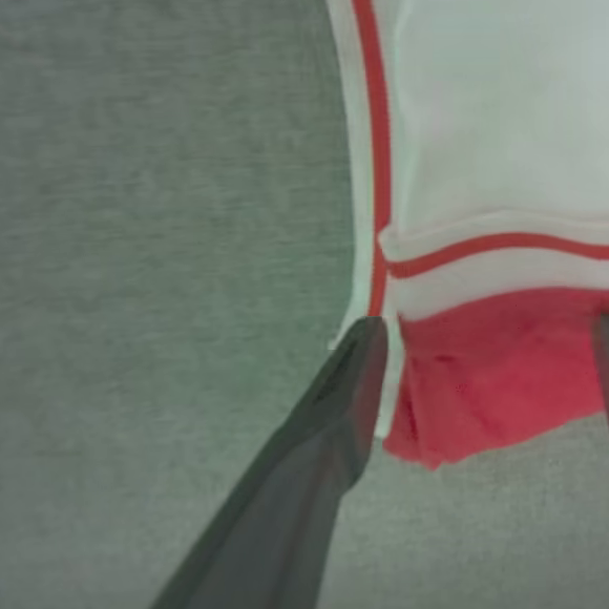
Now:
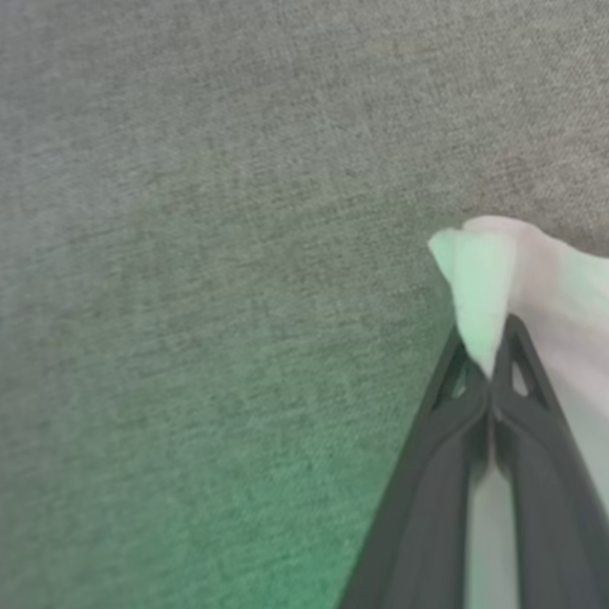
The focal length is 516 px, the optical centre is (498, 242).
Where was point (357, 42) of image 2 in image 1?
out of view
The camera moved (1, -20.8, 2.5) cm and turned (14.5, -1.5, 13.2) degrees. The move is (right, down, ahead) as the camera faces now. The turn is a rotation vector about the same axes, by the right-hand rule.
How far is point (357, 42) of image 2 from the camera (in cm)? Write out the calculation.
Match in image 1: out of view, so can't triangulate
Estimated depth ≈ 11.4 cm
